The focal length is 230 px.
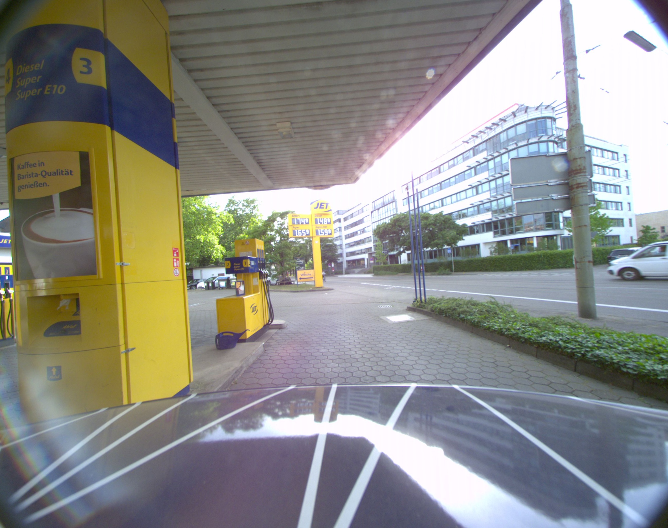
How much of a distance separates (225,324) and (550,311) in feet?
32.9

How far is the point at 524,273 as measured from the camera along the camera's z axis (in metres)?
23.3

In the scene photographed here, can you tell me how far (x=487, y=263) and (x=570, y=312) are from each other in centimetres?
2332

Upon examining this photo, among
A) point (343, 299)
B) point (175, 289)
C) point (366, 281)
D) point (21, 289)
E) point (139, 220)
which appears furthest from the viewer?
point (366, 281)

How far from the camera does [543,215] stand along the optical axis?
6282mm

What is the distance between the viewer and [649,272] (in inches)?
475

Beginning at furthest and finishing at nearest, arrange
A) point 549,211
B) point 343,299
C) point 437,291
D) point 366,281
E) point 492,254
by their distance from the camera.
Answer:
point 492,254 → point 366,281 → point 437,291 → point 343,299 → point 549,211

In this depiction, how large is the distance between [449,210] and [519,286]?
31548 mm

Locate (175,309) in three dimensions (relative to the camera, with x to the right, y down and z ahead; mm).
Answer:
(-1793, 483, 2627)

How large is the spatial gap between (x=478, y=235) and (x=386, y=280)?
20575 millimetres

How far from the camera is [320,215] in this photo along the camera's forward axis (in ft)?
69.1

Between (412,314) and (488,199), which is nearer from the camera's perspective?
(412,314)

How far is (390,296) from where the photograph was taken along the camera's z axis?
14.1 meters

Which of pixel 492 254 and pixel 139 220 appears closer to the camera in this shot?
pixel 139 220

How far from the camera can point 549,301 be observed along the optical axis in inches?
372

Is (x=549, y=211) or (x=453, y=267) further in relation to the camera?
(x=453, y=267)

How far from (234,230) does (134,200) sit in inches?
2349

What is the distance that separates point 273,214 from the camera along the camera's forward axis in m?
26.1

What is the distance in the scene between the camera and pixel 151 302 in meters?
2.31

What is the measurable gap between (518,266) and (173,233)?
3133 centimetres

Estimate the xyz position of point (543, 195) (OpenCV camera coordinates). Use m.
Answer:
(5.55, -1.89, 6.24)

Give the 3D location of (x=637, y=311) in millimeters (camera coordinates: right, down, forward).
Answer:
(9225, 1372, 7148)

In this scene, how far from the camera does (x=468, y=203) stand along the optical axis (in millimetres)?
38827
